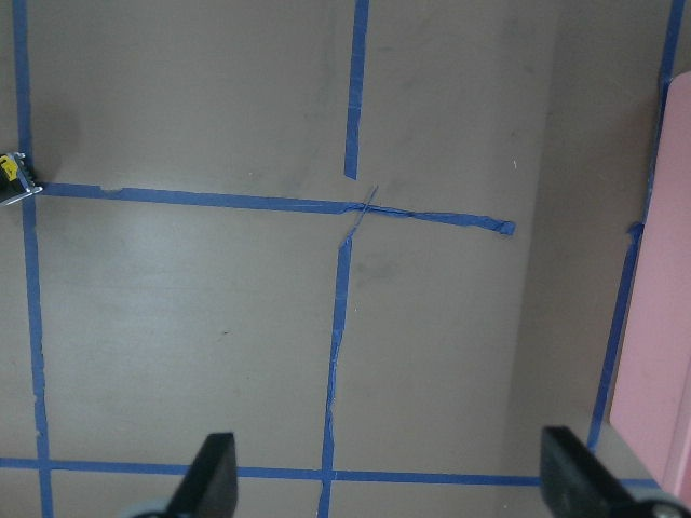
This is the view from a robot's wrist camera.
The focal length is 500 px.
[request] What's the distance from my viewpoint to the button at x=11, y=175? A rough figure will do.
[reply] 34cm
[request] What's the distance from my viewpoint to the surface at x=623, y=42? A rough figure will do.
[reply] 38cm
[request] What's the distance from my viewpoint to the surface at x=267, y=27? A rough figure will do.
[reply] 36cm
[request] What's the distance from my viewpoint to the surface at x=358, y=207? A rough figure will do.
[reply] 39cm
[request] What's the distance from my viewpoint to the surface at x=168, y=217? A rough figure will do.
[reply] 39cm
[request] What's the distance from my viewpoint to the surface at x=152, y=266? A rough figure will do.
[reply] 40cm
